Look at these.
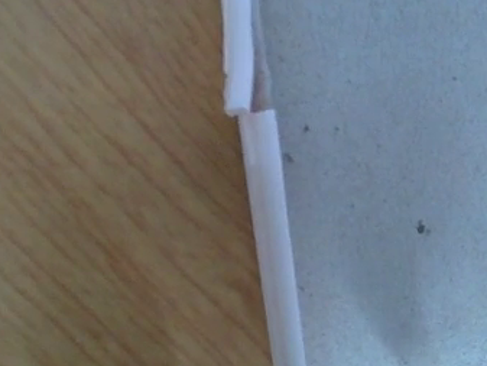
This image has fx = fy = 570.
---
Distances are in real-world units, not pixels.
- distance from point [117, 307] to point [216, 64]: 4.1 cm
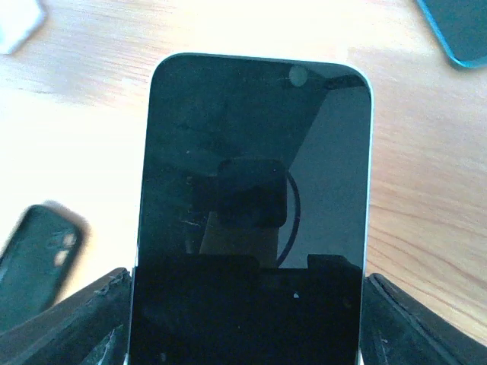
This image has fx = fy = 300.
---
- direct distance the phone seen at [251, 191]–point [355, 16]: 20.8 cm
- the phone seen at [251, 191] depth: 9.2 cm
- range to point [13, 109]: 34.9 cm
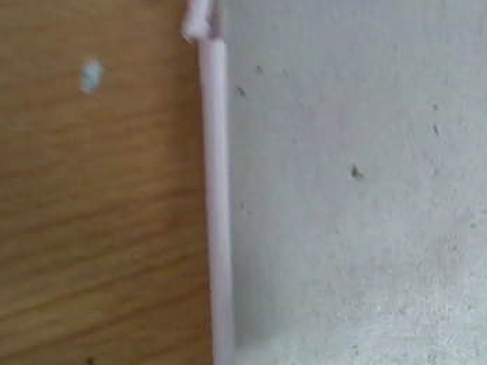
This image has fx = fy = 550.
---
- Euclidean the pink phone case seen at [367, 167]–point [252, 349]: 4.6 cm
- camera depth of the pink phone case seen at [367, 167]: 11.8 cm
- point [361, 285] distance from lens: 11.9 cm
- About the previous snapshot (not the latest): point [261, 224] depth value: 9.1 cm
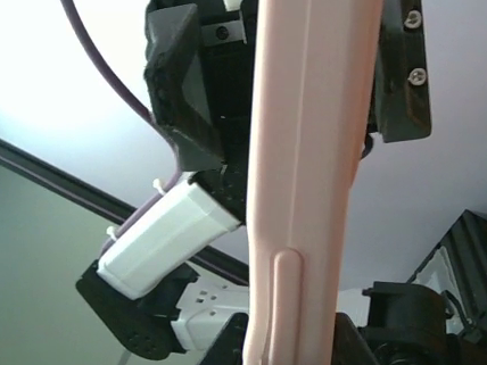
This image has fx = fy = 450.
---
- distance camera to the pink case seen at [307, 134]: 5.1 cm
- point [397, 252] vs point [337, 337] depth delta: 63.6 cm
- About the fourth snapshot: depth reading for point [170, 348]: 46.2 cm
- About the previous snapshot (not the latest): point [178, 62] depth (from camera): 11.1 cm
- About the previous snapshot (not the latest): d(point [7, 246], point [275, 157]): 5.3 cm
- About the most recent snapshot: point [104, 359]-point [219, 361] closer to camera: point [219, 361]
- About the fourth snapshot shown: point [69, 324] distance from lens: 101.6 cm
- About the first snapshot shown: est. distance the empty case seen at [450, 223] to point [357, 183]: 2.1 cm
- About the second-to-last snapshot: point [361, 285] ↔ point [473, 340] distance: 3.4 cm
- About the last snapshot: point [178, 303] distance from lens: 45.9 cm
